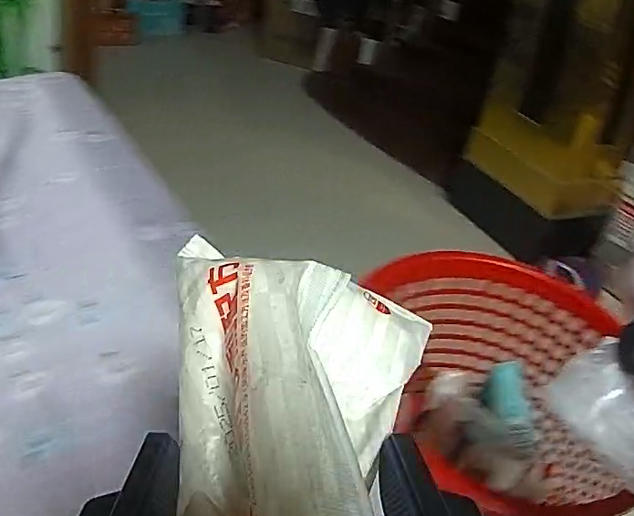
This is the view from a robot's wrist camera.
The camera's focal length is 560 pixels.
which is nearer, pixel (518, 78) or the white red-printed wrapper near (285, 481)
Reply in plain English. Weighing pixel (518, 78) against the white red-printed wrapper near (285, 481) for camera distance, the nearer is the white red-printed wrapper near (285, 481).
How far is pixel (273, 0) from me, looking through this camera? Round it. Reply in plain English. The depth of pixel (273, 0) is 339 cm.
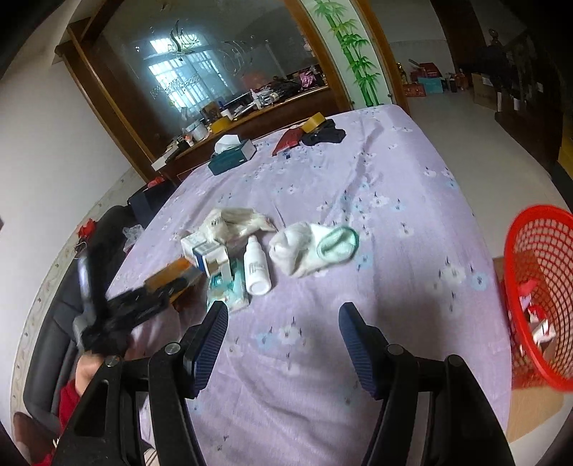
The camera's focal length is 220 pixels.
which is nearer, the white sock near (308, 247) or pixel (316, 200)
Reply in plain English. Weighing the white sock near (308, 247) against pixel (316, 200) for camera distance, the nearer is the white sock near (308, 247).
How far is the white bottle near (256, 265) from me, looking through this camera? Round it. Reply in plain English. The depth of the white bottle near (256, 265) is 26 cm.
